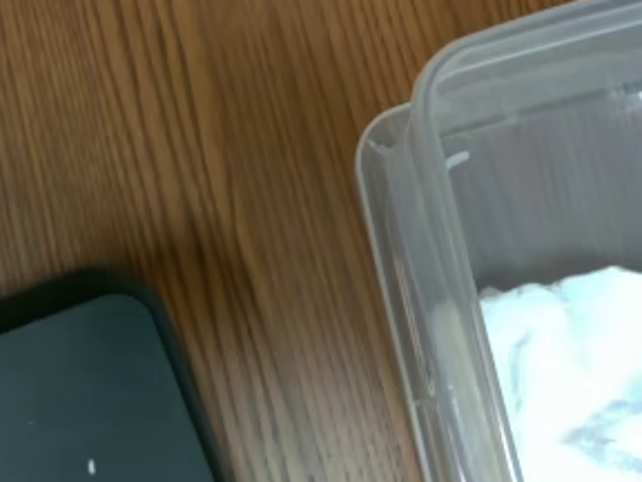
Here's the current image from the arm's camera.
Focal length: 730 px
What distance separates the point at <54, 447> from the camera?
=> 274 mm
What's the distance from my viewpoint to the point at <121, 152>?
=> 289 mm
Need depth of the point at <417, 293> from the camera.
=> 298 mm
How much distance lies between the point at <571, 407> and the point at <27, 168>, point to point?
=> 230 mm
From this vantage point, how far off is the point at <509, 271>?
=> 302 mm
